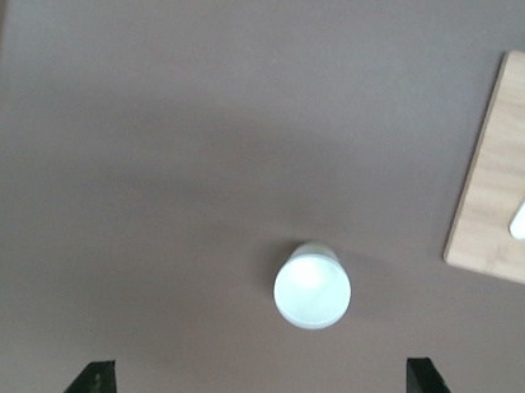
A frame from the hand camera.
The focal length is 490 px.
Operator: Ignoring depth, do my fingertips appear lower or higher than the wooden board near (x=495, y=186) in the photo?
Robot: lower
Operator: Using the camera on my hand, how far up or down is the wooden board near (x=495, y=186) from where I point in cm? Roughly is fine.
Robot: 2 cm up
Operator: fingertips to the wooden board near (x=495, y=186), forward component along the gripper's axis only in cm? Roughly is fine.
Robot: 37 cm
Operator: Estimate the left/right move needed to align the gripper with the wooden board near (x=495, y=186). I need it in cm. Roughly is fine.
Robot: 23 cm to the right
